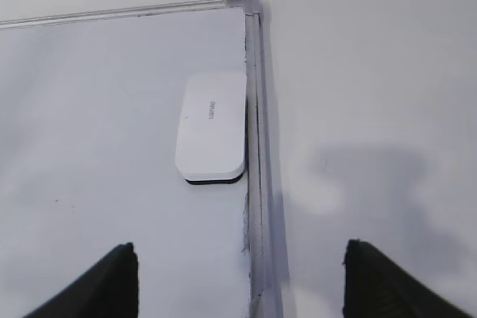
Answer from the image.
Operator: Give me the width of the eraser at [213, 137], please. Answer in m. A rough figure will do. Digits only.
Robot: 0.06
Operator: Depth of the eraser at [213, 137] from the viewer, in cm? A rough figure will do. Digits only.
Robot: 37
